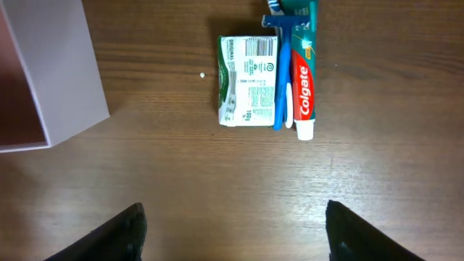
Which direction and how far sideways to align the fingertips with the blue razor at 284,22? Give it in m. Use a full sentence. The lateral offset of the blue razor at 284,22 from the gripper fingertips is 0.048 metres to the right.
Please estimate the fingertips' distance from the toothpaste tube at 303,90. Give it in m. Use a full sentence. The gap between the jaw tips and the toothpaste tube at 303,90 is about 0.174 metres.
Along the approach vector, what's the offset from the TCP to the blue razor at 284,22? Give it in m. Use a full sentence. In the pointing direction, the distance still to close between the jaws and the blue razor at 284,22 is 0.161 metres.
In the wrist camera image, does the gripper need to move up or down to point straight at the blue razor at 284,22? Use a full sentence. The gripper, to aim squarely at the blue razor at 284,22, must move in the image up.
